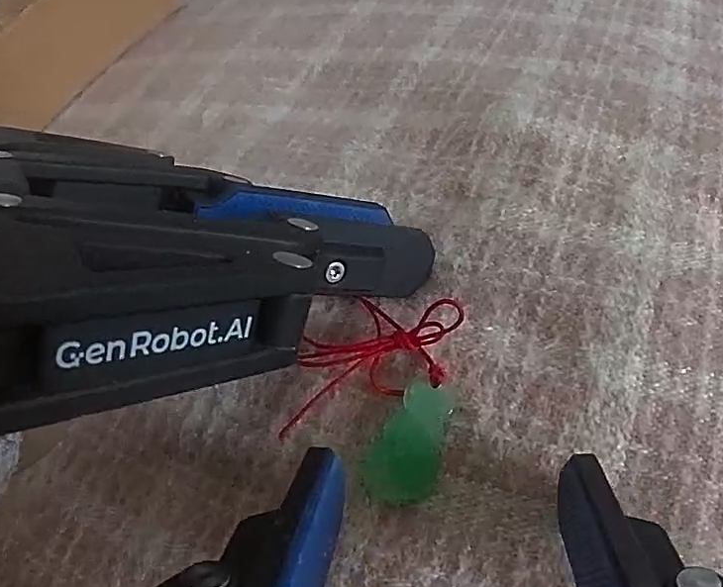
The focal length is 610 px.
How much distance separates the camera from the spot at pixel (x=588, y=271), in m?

Close to 0.151 m.

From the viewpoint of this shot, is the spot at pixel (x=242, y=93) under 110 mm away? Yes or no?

No

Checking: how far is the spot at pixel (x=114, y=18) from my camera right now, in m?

Roughly 0.296 m from the viewpoint.

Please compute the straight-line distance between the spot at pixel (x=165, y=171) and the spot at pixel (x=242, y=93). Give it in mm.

~116 mm

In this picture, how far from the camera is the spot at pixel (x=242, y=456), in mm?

Looks like 147 mm.

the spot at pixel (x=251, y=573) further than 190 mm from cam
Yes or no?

No

